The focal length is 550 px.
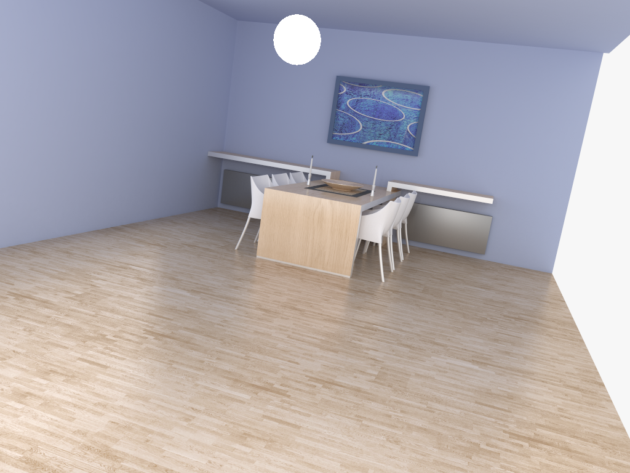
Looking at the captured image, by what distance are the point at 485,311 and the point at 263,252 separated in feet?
7.30

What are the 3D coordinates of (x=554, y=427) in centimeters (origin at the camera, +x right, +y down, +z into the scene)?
(127, 102, 290)

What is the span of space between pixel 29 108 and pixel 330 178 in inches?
144

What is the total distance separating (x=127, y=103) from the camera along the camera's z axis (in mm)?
5833

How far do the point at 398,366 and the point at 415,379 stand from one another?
7.2 inches

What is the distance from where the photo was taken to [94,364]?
9.39 feet

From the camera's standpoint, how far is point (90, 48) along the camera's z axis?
17.0 ft

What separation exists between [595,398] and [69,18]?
513 cm

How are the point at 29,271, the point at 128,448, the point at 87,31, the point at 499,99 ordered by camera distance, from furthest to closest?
the point at 499,99 → the point at 87,31 → the point at 29,271 → the point at 128,448

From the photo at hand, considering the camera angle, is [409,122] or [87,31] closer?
[87,31]

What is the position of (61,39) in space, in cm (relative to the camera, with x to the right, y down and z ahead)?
(-224, -174, 484)

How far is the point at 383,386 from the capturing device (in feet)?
10.2

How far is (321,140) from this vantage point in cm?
761

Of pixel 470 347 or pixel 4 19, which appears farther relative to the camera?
pixel 4 19

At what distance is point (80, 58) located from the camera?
16.7ft

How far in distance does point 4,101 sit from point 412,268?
167 inches

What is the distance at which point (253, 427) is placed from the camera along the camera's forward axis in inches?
98.3

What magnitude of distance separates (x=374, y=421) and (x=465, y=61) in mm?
5460

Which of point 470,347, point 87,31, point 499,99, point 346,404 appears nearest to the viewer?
point 346,404

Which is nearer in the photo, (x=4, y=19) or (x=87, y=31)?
(x=4, y=19)

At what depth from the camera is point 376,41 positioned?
23.6 ft

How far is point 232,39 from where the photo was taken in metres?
7.71

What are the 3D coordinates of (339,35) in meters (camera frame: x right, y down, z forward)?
(0.33, -2.70, 7.33)
